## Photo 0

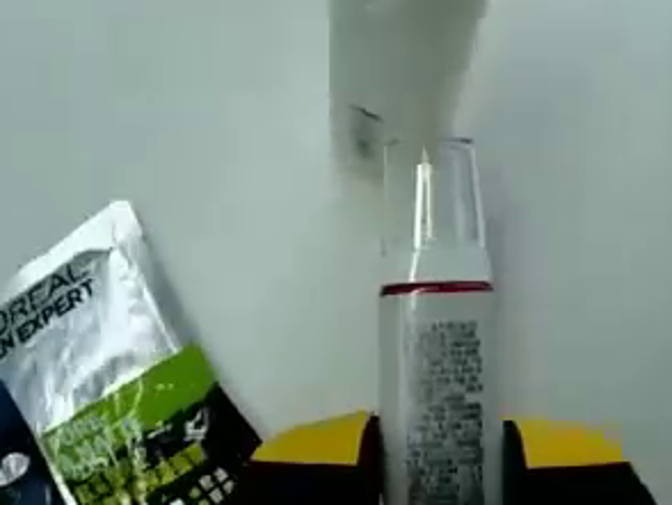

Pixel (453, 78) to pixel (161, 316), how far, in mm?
126 mm
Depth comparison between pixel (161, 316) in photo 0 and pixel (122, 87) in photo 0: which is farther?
Pixel (122, 87) in photo 0
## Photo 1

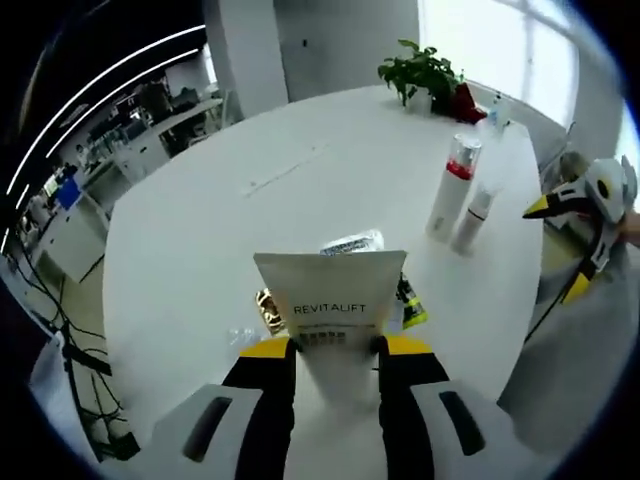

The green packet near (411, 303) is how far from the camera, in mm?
250 mm
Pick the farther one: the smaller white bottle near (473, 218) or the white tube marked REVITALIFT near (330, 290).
The smaller white bottle
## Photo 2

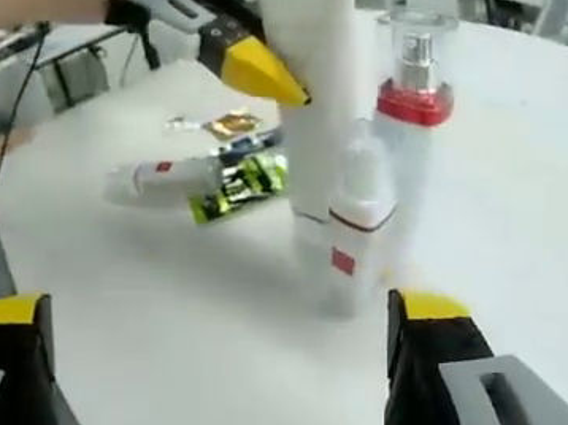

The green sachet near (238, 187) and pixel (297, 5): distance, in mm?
195 mm
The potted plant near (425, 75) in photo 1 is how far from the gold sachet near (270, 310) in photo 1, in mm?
969 mm
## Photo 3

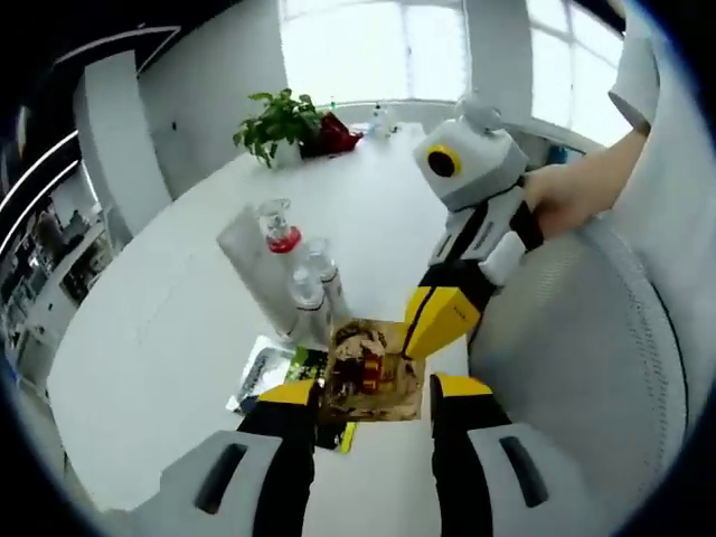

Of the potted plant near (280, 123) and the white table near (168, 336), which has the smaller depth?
The white table
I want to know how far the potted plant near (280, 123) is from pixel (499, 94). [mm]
2080 mm
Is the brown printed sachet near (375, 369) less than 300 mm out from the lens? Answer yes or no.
Yes
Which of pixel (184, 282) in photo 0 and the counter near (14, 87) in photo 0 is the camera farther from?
The counter near (14, 87) in photo 0
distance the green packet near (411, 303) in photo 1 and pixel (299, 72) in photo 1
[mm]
3680 mm
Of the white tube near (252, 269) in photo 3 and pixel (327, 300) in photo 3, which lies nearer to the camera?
The white tube near (252, 269) in photo 3
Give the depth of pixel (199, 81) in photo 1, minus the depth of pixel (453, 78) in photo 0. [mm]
3144 mm
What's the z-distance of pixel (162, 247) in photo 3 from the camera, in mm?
539 mm
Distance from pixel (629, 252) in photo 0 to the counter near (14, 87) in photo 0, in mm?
313 mm
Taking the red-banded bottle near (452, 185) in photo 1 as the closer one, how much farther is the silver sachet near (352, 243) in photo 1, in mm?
88 mm
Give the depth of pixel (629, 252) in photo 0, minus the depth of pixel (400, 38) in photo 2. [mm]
34 mm
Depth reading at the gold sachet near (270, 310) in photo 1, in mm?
263 mm
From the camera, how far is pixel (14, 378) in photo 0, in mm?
153 mm
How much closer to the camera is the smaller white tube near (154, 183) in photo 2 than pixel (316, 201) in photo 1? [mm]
93 mm
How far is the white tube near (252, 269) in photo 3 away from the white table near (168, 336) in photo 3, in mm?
297 mm
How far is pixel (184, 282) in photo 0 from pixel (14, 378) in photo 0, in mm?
82 mm
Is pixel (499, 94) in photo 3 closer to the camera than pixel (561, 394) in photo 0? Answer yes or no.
No
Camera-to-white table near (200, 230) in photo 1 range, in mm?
376 mm
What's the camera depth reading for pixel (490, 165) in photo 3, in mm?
132 mm
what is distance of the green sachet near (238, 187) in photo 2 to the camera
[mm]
316 mm
